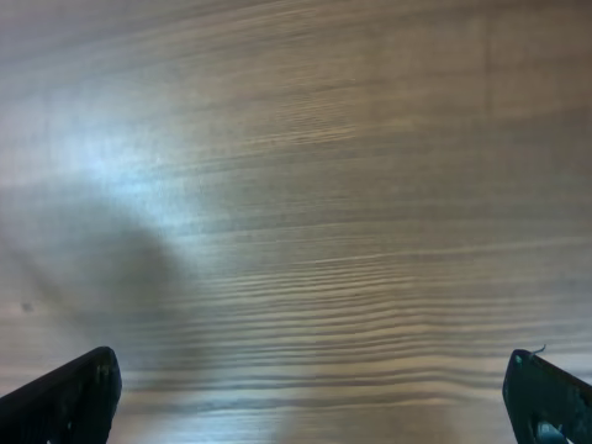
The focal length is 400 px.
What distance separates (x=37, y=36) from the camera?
1.544ft

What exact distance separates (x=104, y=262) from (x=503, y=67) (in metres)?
0.461

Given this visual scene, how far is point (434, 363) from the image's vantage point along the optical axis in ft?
1.253

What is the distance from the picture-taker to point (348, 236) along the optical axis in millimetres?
399

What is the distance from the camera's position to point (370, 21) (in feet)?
1.303

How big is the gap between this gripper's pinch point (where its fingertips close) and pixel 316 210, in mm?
315

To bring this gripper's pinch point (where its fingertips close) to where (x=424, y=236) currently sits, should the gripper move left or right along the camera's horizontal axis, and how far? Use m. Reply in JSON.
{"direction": "right", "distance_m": 0.122}

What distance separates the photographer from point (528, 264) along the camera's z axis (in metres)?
0.366

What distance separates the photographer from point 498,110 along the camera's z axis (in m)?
0.373

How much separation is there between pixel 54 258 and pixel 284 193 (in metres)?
0.277

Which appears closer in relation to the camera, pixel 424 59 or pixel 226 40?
pixel 424 59

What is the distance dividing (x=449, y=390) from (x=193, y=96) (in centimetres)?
39.7

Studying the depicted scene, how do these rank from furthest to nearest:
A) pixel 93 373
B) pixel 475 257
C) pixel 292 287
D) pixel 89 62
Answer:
pixel 89 62
pixel 292 287
pixel 475 257
pixel 93 373

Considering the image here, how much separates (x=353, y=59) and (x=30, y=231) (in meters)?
0.410

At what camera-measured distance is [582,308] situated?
0.357 meters

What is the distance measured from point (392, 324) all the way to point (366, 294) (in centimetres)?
3.9

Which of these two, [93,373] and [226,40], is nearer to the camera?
[93,373]

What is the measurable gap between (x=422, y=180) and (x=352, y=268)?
0.362 ft

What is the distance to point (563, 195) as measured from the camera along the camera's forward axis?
361mm

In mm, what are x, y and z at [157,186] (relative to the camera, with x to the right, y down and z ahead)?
(-150, -38, 440)

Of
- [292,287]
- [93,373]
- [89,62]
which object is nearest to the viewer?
[93,373]

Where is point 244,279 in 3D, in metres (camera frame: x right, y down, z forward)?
(-0.053, 0.060, 0.420)

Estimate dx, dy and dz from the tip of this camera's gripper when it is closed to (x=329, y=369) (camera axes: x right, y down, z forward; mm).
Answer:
(31, 114, 307)

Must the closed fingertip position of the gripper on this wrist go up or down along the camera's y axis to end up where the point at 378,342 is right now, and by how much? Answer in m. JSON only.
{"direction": "down", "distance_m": 0.084}

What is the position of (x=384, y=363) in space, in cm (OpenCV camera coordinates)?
(8.7, 13.9, 39.2)

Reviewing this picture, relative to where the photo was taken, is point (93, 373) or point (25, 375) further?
point (25, 375)

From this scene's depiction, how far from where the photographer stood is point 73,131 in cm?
46.0
